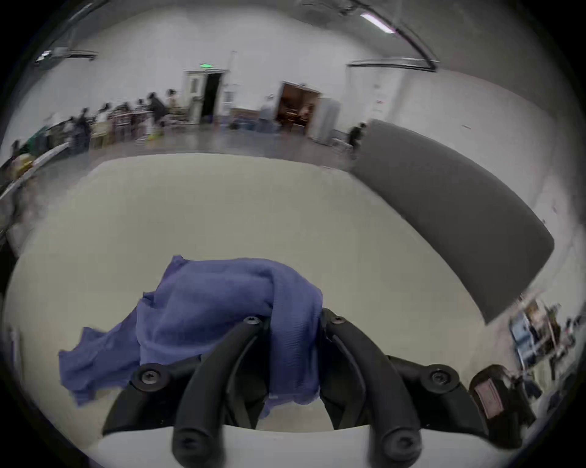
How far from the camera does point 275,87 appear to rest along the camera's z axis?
4.830m

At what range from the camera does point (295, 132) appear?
665.8cm

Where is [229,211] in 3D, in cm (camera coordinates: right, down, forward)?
(-21.3, -7.5, 55.1)

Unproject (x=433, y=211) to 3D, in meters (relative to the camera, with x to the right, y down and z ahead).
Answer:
(0.729, -0.119, 0.709)

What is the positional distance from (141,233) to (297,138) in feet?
21.952

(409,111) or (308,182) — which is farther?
(409,111)

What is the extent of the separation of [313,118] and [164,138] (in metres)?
5.388

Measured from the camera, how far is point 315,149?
4.935 m

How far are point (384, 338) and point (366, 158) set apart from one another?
120.3 centimetres

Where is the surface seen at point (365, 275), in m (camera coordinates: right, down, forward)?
(0.212, 0.121, 0.473)

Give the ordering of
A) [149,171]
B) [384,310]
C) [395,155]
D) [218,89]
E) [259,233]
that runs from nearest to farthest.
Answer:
[384,310] → [259,233] → [149,171] → [395,155] → [218,89]

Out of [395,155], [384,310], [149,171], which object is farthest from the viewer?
[395,155]

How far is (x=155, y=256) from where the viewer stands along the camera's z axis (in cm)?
33.7

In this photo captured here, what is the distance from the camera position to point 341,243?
0.562m

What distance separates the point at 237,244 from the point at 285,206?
0.281m

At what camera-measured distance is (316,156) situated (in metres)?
4.136

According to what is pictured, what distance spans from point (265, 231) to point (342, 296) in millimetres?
287

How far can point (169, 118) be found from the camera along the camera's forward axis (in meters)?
2.898

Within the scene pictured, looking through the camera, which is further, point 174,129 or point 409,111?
point 409,111

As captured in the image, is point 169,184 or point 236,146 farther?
point 236,146

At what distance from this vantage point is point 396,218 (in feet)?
2.880

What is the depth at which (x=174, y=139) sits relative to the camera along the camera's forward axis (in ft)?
10.060

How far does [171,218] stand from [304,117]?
25.459 feet
